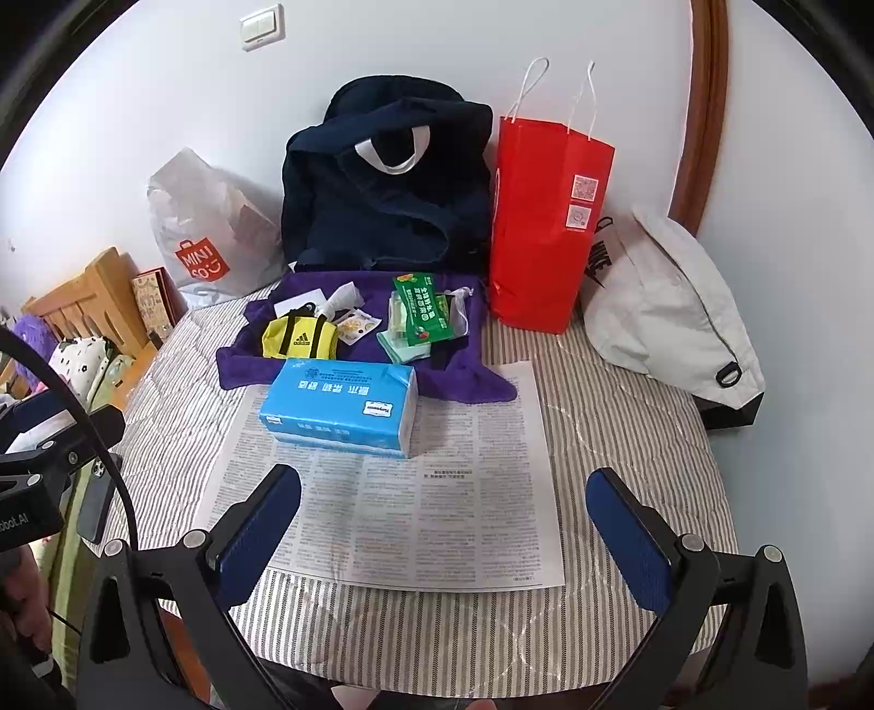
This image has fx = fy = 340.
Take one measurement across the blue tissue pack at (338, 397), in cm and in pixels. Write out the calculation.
Actual span ≈ 9.3 cm
Edge pixels: (333, 448), (343, 361)
Apparent span = √((343 - 333)² + (448 - 361)²) = 88 px
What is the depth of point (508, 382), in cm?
39.2
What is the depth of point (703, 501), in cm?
28.0
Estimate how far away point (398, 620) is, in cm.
22.9
